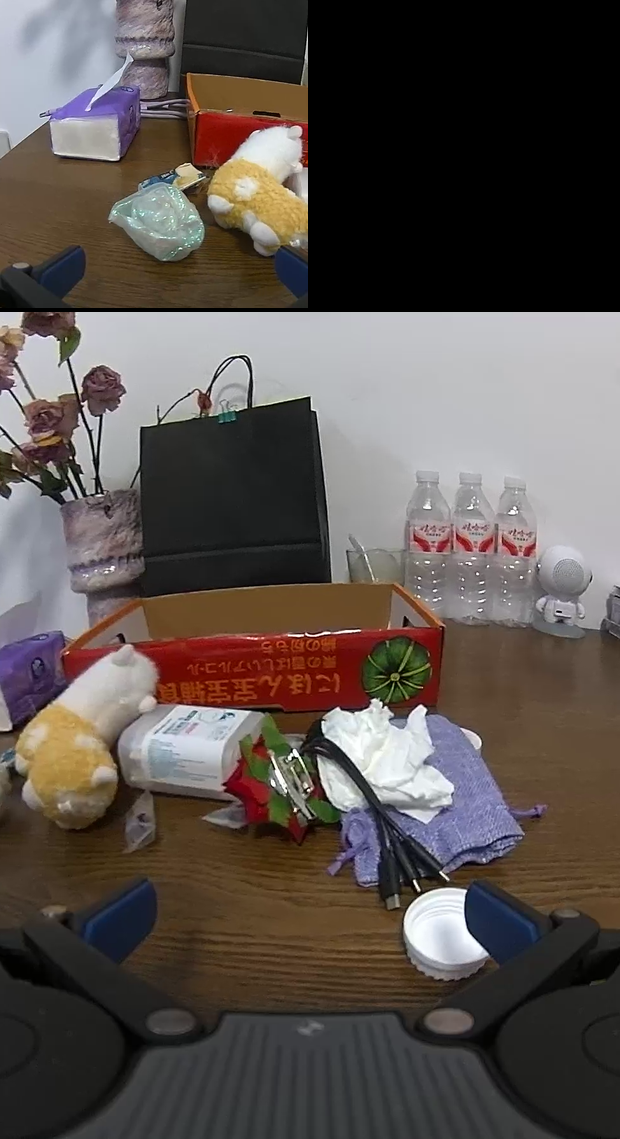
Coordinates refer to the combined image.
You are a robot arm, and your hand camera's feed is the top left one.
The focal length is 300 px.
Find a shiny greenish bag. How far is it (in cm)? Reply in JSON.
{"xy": [159, 222], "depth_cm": 23.2}
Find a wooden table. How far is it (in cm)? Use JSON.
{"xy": [24, 210], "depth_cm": 29.9}
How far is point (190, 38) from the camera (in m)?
0.566
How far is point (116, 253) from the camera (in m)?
0.255
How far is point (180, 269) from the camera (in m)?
0.241
